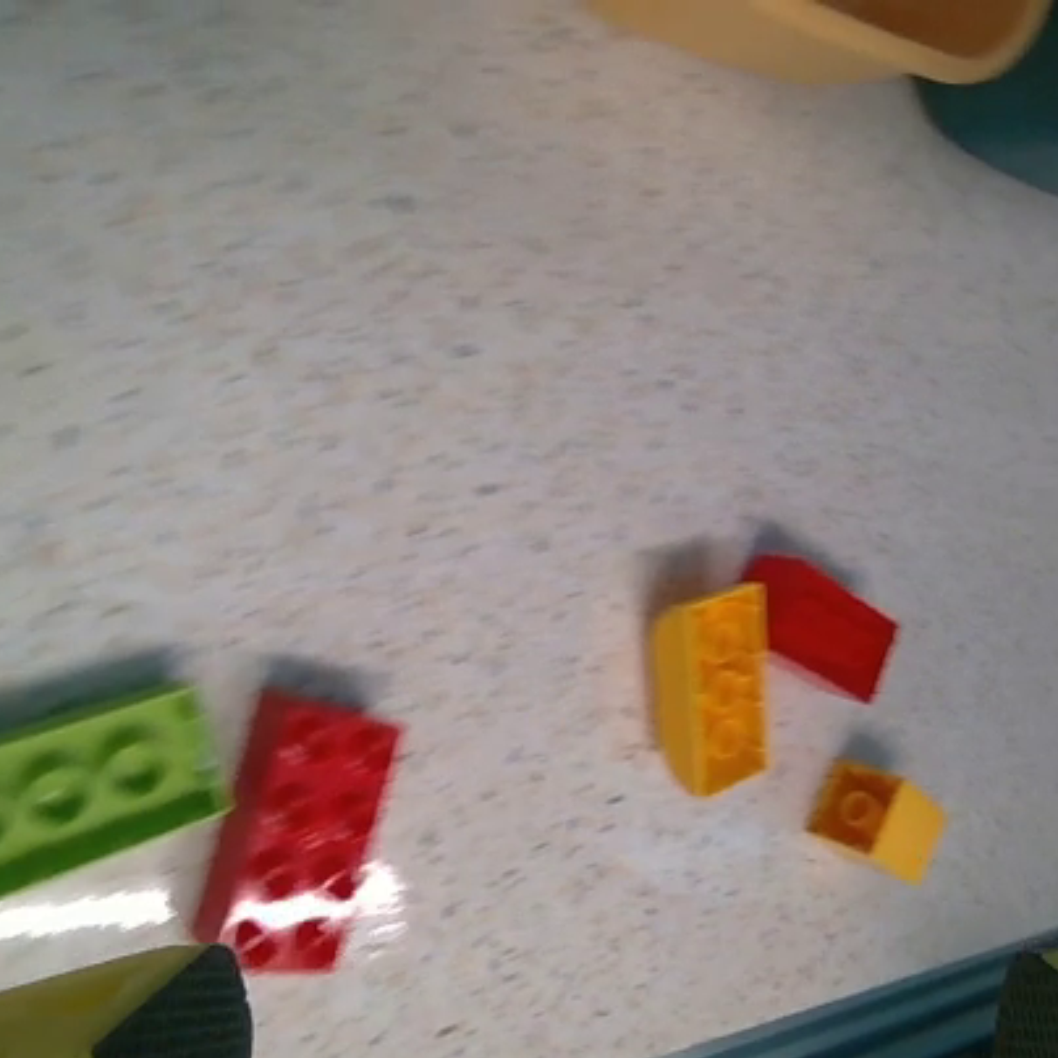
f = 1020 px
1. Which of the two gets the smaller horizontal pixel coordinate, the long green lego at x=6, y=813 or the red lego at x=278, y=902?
the long green lego
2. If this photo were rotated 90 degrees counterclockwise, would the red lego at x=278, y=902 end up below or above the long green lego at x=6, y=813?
above
